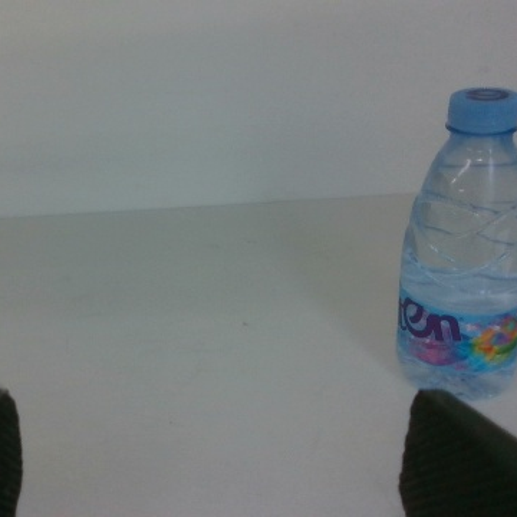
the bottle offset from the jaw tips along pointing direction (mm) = 202
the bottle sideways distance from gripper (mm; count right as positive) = +134
